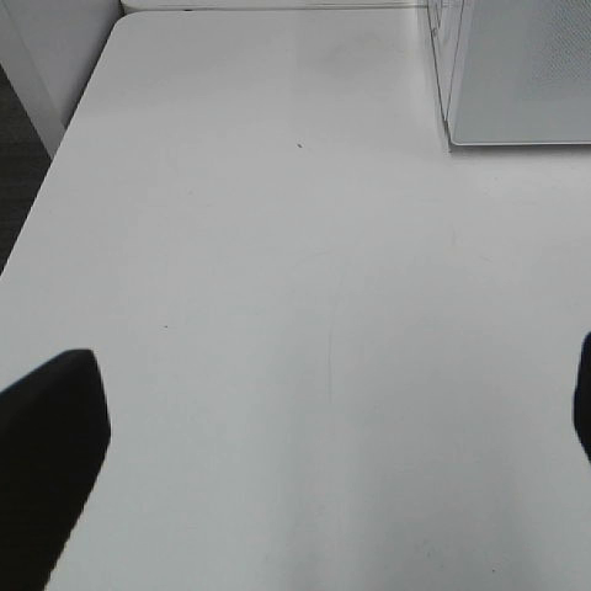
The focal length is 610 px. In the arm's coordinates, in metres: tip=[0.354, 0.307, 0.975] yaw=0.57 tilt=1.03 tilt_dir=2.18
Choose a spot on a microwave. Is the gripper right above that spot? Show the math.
Microwave: pixel (534, 70)
Spot straight below the gripper: below the picture
Offset right in the picture: about 0.139 m
Offset up in the picture: about 0.346 m
Picture right, in the arm's axes = (cos(yaw), sin(yaw)) = (cos(0.57), sin(0.57)) = (0.842, 0.540)
Picture up, in the arm's axes = (-sin(yaw), cos(yaw)) = (-0.540, 0.842)
Move = offset right * picture right + offset up * picture up = 0.139 * (0.842, 0.540) + 0.346 * (-0.540, 0.842) = (-0.070, 0.366) m
Goal = tip + move = (0.354, 0.307) + (-0.070, 0.366) = (0.284, 0.673) m
Length of the move = sqrt((-0.070)^2 + 0.366^2) = 0.373 m
Lined up (within 0.02 m)? 0.373 >= 0.02, so no
